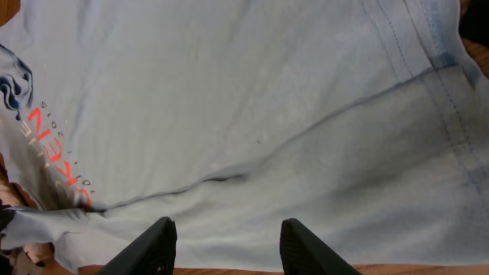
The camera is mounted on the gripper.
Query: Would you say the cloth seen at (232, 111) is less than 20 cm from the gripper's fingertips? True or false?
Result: True.
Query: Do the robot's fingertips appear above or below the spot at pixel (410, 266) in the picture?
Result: Above.
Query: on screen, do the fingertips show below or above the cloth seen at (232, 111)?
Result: Below.
